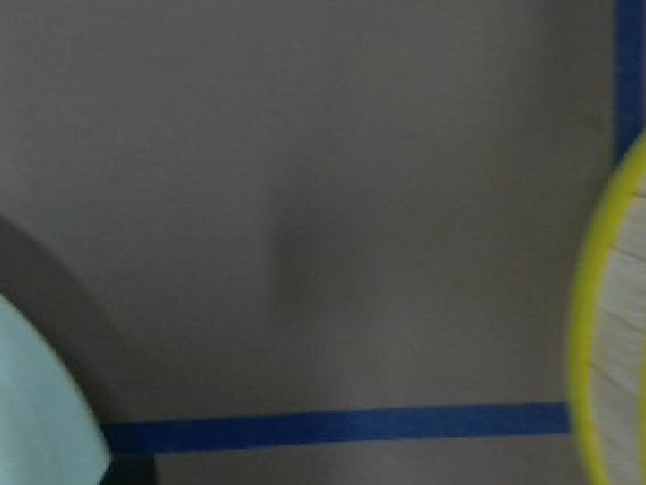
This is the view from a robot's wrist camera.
The image puts pixel (237,297) at a depth of 25.2 centimeters.
Measured from the camera, pixel (221,223) is 24.8 centimeters away.
Pixel (92,408) lies at roughly 25.5 centimeters from the camera.
The camera sees pixel (397,428) at a depth of 26.2 centimeters.
